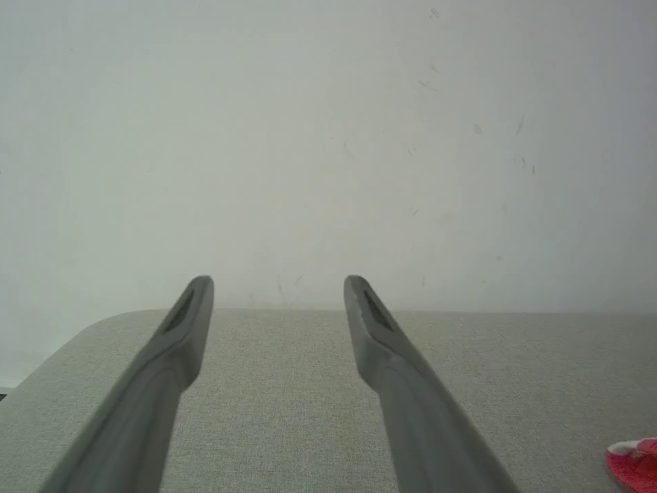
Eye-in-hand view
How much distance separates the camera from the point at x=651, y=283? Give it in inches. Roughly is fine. 26 in or so.
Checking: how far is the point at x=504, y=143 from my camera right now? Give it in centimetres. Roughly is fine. I'd say 57 cm.
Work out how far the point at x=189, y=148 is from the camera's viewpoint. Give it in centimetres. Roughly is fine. Somewhere near 57 cm.
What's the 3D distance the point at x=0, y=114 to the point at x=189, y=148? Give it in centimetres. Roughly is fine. The distance is about 36 cm.
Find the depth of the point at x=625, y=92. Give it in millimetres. I'd say 547 mm.
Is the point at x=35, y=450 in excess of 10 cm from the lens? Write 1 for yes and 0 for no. 1
